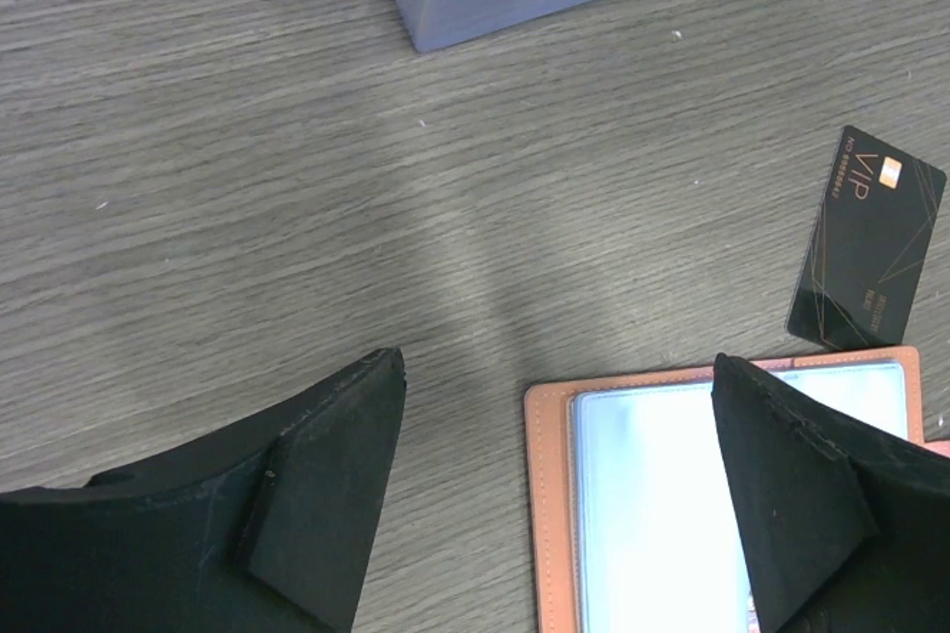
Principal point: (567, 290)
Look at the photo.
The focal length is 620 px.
What are the camera-frame x, y, z coordinates of the glossy credit card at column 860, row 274, in centimetres? The axes are x right, y down, z forward. [11.6, -0.7, 24.3]
in camera coordinates (x right, y down, z forward), what is the position of the salmon-tan folding leather-look wallet? use centimetres. [-0.5, 3.6, 20.4]
